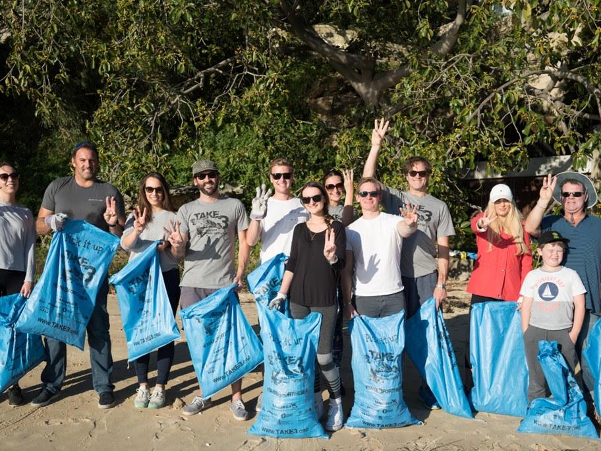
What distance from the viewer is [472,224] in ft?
14.4

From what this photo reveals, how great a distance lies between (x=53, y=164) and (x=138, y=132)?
687 cm

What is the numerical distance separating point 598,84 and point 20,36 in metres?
7.14

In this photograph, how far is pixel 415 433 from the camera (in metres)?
3.95

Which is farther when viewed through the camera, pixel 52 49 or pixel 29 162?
pixel 29 162

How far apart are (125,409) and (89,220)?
1358mm

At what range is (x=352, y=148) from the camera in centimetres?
750

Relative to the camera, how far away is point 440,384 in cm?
423

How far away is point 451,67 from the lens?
7412 mm

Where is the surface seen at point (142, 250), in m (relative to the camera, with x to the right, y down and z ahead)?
(-1.13, 0.18, 4.39)

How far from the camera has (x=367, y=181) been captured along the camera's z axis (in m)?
4.10

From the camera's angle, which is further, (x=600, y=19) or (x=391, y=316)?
(x=600, y=19)

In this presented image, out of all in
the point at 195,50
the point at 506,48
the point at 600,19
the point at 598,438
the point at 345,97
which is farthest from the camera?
the point at 345,97

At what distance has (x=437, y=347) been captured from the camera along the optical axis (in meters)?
4.23

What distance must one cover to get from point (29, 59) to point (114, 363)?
192 inches

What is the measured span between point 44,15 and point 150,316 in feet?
19.8

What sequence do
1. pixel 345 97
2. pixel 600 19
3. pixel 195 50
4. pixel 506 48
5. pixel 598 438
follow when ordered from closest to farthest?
pixel 598 438
pixel 600 19
pixel 506 48
pixel 195 50
pixel 345 97

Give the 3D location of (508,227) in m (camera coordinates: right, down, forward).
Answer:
(1.44, 0.02, 4.28)

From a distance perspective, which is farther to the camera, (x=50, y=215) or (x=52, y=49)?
(x=52, y=49)

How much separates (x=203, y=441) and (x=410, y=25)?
308 inches

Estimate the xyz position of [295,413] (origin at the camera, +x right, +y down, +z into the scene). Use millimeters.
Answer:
(-31, 1167, 3842)

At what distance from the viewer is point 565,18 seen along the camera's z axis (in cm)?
593

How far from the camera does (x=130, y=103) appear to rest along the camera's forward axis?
30.3ft
